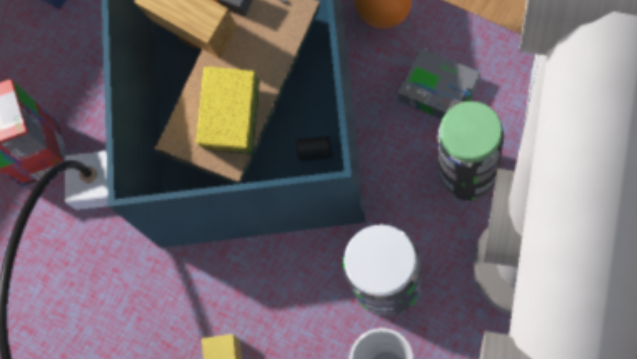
Compared to the spot at (617,40), how much farther from the lens is the spot at (289,132)? Approximately 681 mm
Compared to the spot at (619,50), how much farther from the lens is the box at (437,84)? Approximately 649 mm
Can you estimate how far the cube at (222,353) is from the spot at (617,40)? Approximately 682 mm
